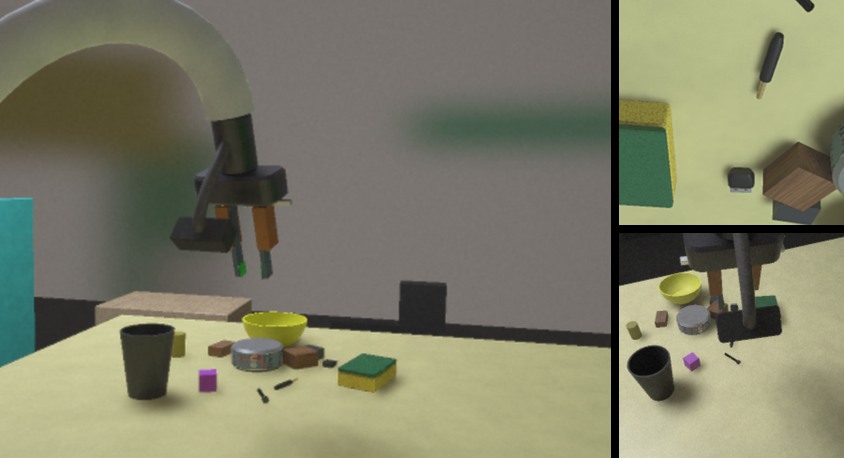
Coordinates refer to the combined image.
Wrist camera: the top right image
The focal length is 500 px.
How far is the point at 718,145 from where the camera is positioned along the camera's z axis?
0.374m

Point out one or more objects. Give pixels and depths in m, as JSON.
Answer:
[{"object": "plug", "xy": [770, 62], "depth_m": 0.298}, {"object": "block", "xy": [799, 177], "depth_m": 0.356}, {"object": "sponge", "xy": [626, 151], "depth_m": 0.339}]

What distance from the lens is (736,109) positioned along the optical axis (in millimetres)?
343

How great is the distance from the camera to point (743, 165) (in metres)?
0.390

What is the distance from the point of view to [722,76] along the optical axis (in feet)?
1.053

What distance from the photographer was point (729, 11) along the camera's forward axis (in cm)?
28.3
